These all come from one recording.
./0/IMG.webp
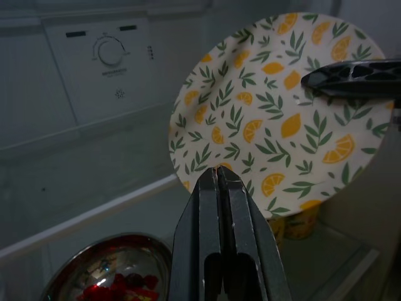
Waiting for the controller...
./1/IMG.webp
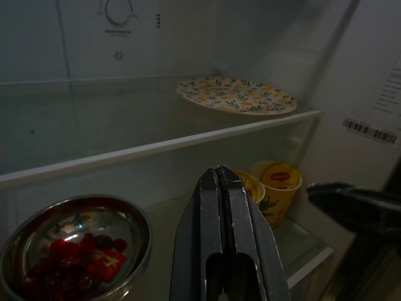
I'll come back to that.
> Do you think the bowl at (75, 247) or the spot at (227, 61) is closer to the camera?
The bowl at (75, 247).
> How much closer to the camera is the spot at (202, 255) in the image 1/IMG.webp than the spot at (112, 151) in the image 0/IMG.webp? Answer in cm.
41.6 centimetres.
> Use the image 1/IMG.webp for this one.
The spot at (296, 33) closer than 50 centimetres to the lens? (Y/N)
Y.
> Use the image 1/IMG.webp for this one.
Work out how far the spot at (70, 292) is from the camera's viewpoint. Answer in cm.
Approx. 28.5 centimetres.
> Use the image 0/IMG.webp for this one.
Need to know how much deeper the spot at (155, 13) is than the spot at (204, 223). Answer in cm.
Approx. 38.7 centimetres.
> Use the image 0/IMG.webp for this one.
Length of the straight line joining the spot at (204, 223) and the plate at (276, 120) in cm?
Approx. 15.6 centimetres.
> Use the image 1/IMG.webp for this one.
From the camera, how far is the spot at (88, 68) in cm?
Approx. 42.8 centimetres.
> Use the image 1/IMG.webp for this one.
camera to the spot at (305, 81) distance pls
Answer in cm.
Approx. 40.7 centimetres.
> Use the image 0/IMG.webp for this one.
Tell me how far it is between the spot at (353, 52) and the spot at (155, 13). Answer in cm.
Approx. 37.9 centimetres.
